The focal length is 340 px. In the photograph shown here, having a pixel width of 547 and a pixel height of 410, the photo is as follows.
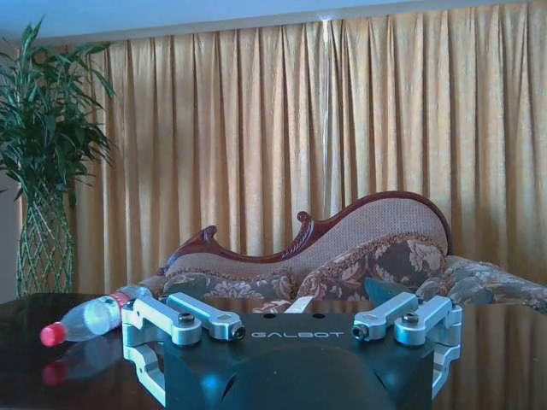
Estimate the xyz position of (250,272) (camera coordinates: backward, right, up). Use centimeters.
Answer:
(-188.2, -10.8, -36.5)

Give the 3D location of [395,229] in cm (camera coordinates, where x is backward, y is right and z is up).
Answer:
(-179.7, 67.3, -12.0)

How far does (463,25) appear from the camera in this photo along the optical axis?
2.345 metres

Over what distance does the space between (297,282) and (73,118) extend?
1.671m

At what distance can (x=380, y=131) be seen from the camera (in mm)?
2435

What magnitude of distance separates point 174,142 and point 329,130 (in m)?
1.196

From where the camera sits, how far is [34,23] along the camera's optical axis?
7.398ft

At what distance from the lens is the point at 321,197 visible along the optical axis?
96.91 inches

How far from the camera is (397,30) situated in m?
2.410

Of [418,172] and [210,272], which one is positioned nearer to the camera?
[210,272]

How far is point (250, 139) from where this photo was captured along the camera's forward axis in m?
2.527

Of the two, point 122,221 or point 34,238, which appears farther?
point 122,221

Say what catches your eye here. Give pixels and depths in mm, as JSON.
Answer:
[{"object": "bottle", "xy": [90, 317], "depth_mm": 569}]

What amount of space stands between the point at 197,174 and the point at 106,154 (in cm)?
77.5

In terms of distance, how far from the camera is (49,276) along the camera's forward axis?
2.052 m

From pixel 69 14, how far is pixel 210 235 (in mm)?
1714

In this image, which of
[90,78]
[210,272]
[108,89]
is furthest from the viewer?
[90,78]

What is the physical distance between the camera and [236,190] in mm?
2552
